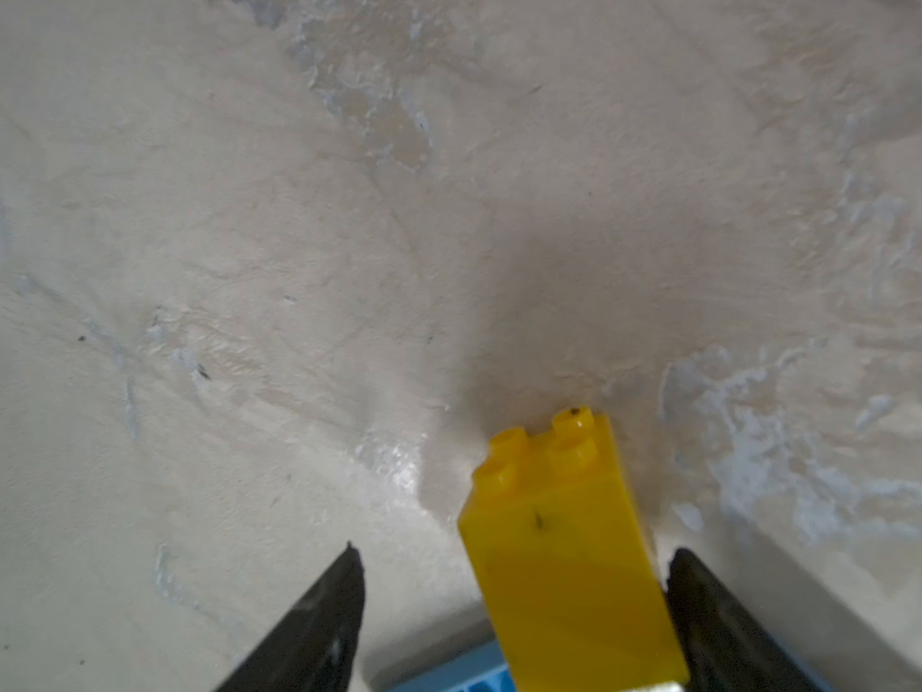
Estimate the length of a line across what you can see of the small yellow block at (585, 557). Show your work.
Physical size ~ 3.3 cm
Endpoints: (482, 591), (644, 539)
Size in the image = sqrt((644 - 482)**2 + (591 - 539)**2) = 170 px
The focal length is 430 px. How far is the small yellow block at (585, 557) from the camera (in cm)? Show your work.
Distance from the camera = focal length * physical size / size in the image = 430 * 3.3 / 170 = 8.3 cm
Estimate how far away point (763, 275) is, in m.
0.095
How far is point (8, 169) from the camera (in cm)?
12.2
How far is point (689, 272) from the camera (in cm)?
9.7
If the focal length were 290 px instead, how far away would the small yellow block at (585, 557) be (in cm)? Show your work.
Distance from the camera = focal length * physical size / size in the image = 290 * 3.3 / 170 = 5.6 cm
